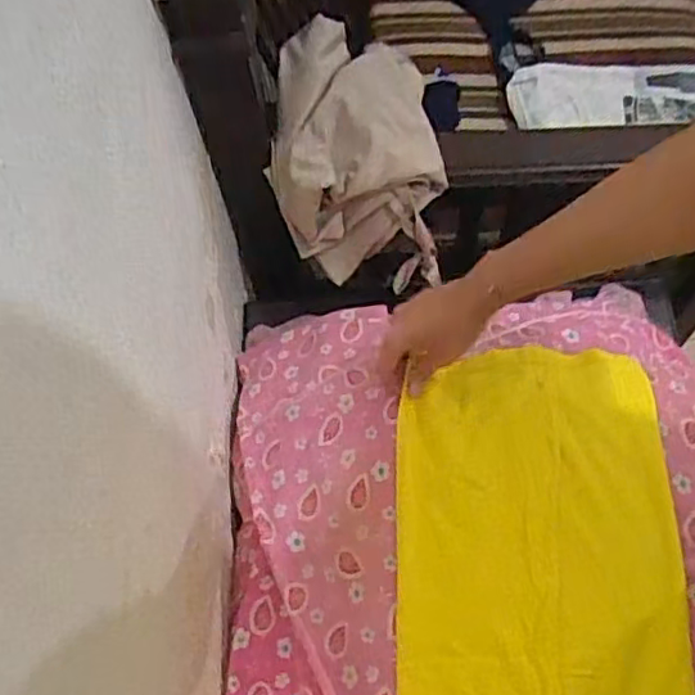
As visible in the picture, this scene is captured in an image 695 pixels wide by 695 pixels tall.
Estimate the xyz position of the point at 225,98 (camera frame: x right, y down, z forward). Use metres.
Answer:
(-0.103, -0.210, 0.708)

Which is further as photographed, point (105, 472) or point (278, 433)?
point (278, 433)

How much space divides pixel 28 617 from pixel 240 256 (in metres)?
0.595

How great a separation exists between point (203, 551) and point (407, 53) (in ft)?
2.517

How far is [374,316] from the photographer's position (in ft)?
2.480

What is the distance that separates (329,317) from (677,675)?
461 millimetres

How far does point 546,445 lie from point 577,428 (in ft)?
0.108

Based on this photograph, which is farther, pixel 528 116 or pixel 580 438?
pixel 528 116

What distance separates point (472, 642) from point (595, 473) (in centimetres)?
17.8

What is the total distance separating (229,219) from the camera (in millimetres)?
815

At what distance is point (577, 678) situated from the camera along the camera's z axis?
1.679 feet

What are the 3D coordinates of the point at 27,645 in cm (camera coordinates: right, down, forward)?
(-12.6, 11.9, 28.8)

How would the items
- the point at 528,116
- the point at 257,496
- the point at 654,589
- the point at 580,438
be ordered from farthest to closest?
the point at 528,116, the point at 257,496, the point at 580,438, the point at 654,589

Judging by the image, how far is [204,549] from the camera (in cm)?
58.8

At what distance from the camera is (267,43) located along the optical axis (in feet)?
2.492

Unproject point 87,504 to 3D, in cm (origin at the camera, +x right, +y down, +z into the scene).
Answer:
(-12.5, 7.8, 36.4)

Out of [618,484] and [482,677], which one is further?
[618,484]

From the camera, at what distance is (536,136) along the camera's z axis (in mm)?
791

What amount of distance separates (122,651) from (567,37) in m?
0.979

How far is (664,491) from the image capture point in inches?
23.55

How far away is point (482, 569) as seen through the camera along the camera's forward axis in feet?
1.808

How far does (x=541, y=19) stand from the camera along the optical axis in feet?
3.524

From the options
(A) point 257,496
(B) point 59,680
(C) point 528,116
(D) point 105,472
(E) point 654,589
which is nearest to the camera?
(B) point 59,680
